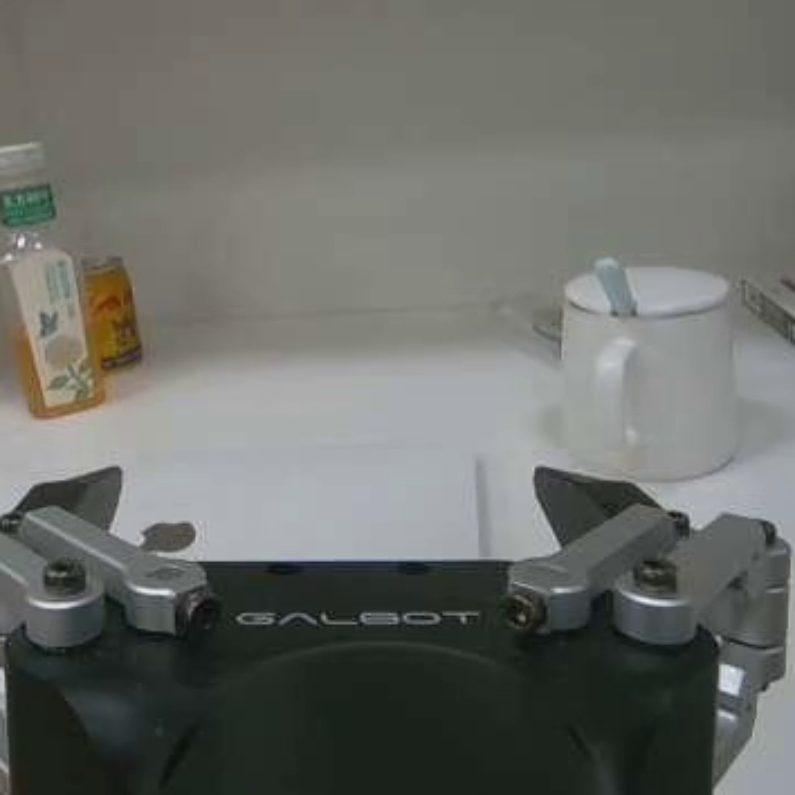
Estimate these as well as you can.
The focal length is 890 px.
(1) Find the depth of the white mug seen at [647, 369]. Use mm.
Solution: Approximately 448 millimetres.
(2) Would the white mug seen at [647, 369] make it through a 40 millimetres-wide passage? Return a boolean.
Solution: False
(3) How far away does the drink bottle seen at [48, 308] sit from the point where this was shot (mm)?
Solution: Approximately 646 millimetres.
